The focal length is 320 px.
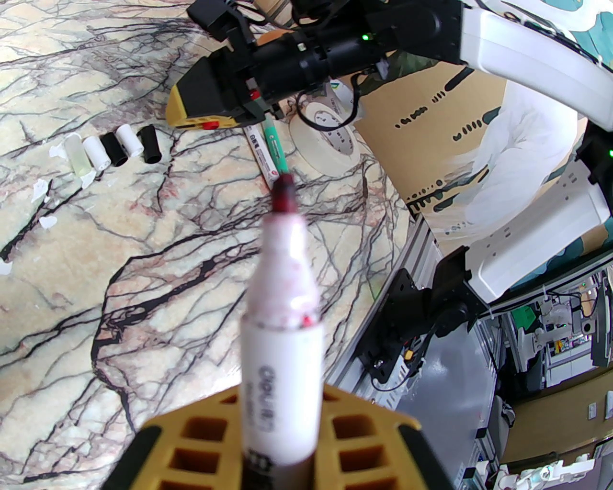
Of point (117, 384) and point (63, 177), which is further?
point (63, 177)

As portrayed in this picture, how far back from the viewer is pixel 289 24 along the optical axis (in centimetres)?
61.0

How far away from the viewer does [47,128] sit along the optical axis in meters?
0.217

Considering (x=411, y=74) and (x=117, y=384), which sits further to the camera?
(x=411, y=74)

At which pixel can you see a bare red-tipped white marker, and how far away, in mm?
[280,350], 48 mm

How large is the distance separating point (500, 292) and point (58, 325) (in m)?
0.427

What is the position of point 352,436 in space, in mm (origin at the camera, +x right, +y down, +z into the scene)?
(19, 53, 69)

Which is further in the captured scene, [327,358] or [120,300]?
[327,358]

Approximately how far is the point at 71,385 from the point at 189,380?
3.81 inches

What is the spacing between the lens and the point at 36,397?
144mm

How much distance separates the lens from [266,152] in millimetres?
368

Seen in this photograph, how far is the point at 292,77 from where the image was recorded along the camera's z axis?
0.241 metres

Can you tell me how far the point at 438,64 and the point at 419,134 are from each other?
15.8 centimetres

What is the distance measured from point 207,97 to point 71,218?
0.148 meters

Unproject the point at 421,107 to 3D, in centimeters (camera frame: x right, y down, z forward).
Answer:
(28.5, -25.7, 55.5)

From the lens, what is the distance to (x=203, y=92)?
0.241 meters

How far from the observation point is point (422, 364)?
1.440 ft

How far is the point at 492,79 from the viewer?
0.443m
